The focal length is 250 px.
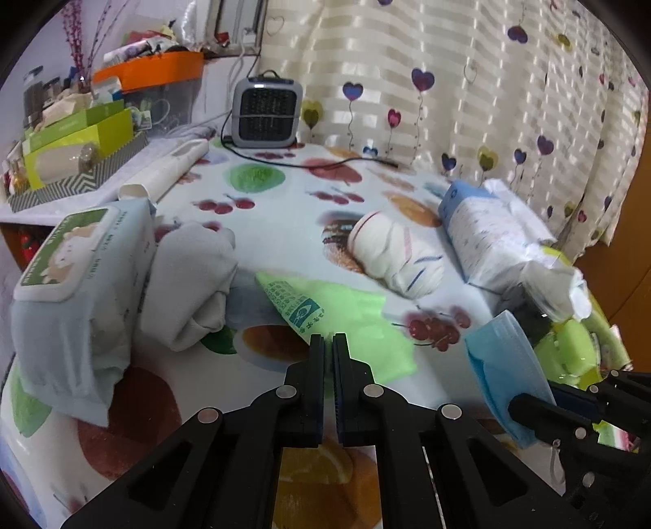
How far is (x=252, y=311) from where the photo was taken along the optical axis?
16.8 cm

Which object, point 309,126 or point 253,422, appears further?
point 309,126

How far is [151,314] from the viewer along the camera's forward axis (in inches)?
4.62

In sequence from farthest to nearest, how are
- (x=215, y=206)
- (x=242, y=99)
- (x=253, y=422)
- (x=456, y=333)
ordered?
(x=242, y=99) → (x=215, y=206) → (x=456, y=333) → (x=253, y=422)

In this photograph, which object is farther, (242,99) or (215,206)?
(242,99)

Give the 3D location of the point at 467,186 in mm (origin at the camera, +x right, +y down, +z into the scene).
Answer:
(182, -115, 270)

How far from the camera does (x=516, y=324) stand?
103 millimetres

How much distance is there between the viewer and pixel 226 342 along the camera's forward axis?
148 millimetres

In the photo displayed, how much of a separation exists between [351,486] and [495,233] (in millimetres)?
235

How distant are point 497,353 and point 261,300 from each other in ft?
0.516

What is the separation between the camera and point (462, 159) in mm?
564

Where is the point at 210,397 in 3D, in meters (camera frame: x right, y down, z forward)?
(-0.065, 0.069, 0.121)

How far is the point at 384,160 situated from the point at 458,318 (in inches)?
14.63

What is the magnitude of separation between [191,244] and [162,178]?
6.79 inches

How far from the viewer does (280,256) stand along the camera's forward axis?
21.0cm

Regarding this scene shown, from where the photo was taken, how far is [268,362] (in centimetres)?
14.4

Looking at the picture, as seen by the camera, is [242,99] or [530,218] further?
[242,99]

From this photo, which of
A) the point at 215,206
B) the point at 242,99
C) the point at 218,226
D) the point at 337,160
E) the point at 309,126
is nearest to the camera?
the point at 218,226

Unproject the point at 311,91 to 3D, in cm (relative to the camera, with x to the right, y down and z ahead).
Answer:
(-3.2, -42.3, 45.9)

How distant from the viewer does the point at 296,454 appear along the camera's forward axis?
0.108 metres

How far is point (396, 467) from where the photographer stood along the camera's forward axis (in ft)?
0.153

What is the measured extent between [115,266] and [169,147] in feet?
1.399

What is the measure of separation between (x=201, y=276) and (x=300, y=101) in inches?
14.95
